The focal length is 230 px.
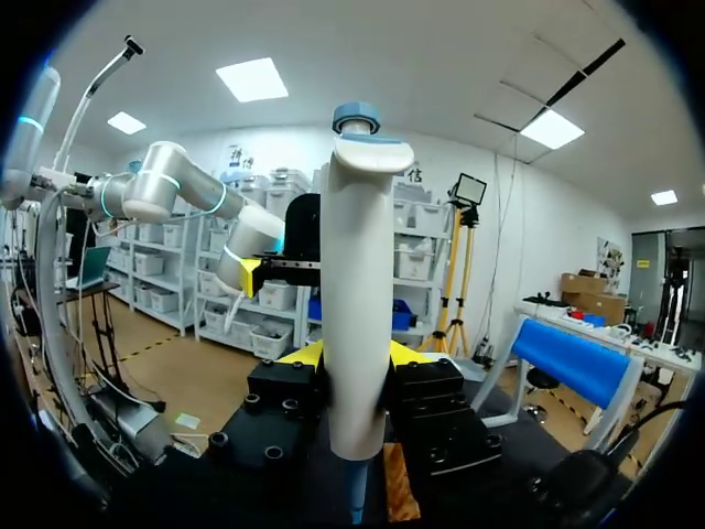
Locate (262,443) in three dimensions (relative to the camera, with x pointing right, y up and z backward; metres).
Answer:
(-0.025, -0.050, -0.043)

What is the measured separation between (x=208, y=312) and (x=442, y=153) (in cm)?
311.1

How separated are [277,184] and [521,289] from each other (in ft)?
9.880

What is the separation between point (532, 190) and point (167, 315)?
4.890 meters

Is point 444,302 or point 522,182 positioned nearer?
point 444,302

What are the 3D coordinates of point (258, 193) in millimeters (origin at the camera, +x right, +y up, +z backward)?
(-903, 582, -1931)

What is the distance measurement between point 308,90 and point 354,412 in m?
2.463

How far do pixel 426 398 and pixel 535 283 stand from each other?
10.768 feet

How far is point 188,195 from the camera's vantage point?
0.473 metres

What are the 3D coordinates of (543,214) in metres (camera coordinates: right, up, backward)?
(2.536, 0.585, -2.379)

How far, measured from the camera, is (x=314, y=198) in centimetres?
27.1

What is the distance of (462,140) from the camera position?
2.362m

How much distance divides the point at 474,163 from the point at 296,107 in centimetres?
215.5

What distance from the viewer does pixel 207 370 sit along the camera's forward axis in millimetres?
1486

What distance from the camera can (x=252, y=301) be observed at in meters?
2.005

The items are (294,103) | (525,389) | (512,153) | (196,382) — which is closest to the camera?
(196,382)

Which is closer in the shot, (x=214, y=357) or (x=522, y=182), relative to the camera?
(x=214, y=357)

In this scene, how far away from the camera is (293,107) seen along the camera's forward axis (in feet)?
6.915

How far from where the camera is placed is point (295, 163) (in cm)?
245.1

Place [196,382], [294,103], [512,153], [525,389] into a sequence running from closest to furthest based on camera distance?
[196,382] < [525,389] < [294,103] < [512,153]

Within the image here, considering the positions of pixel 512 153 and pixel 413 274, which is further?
pixel 512 153

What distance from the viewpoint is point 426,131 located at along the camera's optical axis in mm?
2350

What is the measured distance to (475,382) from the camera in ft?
1.877
